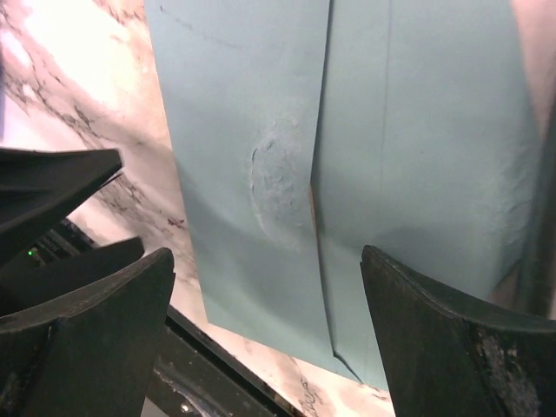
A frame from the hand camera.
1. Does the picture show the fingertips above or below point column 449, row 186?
below
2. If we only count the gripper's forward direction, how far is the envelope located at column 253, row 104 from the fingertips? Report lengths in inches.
2.1 inches
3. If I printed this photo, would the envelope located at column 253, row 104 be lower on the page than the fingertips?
no
